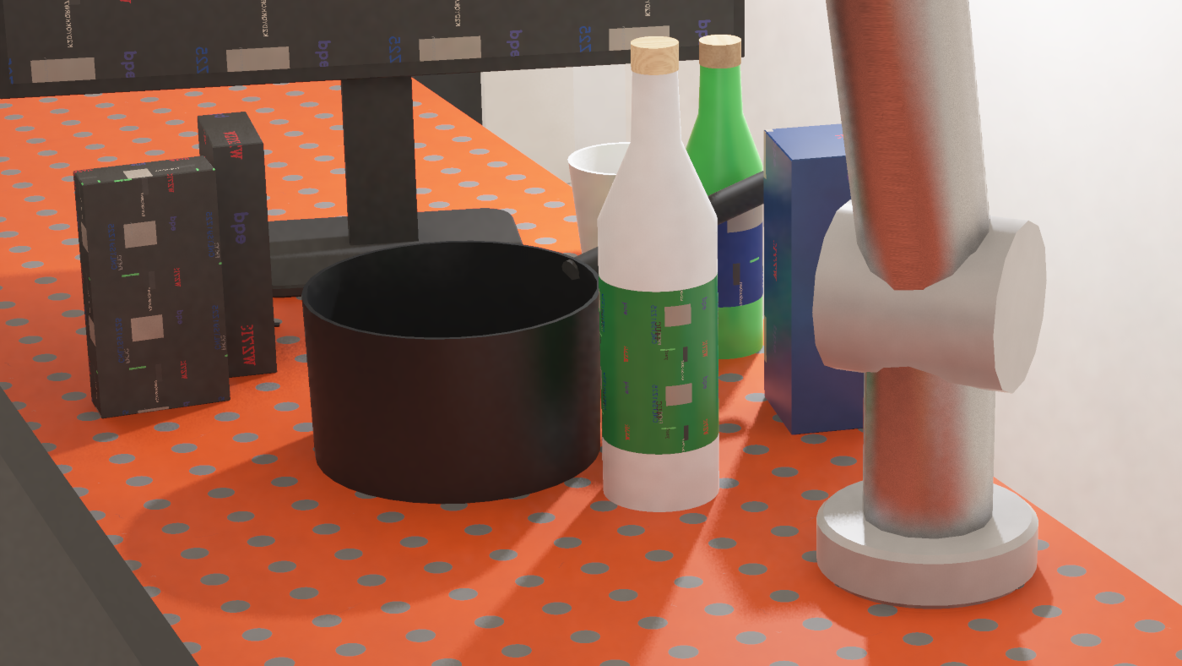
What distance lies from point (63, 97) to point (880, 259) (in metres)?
1.357

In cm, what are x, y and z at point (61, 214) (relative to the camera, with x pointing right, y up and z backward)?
(-44.7, 10.0, -262.9)

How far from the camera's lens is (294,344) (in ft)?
7.599

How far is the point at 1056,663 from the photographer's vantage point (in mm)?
1788

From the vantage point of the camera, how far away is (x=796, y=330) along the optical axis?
2.099 meters

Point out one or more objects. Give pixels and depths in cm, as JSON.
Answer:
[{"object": "monitor", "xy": [350, 55], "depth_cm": 243.9}, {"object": "box", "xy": [152, 286], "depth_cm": 216.2}]

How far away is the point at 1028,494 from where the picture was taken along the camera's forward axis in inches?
105.49

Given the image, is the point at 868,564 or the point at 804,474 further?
the point at 804,474

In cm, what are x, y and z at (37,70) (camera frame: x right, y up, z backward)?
(-42.8, 20.3, -240.9)

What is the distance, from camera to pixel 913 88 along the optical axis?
1.726 meters

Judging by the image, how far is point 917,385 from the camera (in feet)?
6.035

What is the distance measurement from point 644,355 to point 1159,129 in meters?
0.614

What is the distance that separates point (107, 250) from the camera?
2.143 metres

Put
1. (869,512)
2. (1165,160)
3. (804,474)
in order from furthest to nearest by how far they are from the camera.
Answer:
(1165,160)
(804,474)
(869,512)

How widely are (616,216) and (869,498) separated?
23.9 centimetres

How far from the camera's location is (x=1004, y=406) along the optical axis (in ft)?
8.845

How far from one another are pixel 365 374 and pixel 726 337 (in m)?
0.351
